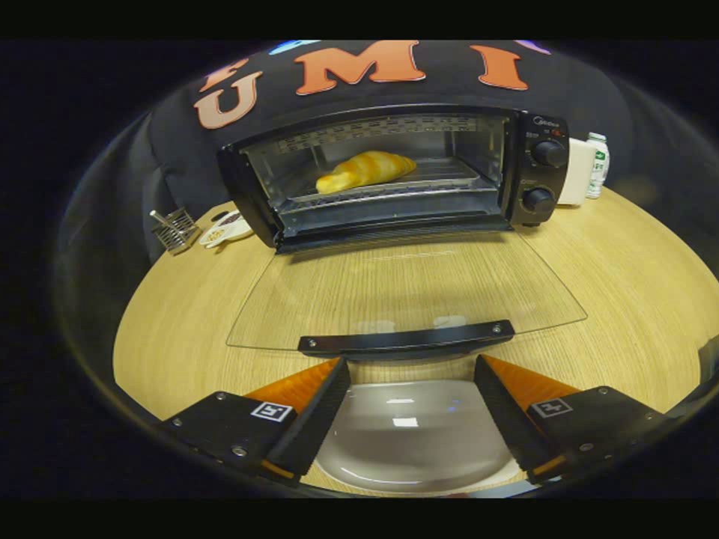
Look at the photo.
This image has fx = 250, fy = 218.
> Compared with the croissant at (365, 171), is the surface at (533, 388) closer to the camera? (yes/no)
yes
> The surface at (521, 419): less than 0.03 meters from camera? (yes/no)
no
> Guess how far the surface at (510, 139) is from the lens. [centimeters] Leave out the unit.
18.5
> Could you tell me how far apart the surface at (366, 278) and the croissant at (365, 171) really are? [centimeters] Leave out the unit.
16.3
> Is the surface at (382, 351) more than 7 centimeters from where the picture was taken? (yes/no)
yes
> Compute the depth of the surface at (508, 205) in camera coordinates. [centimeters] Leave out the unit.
24.4
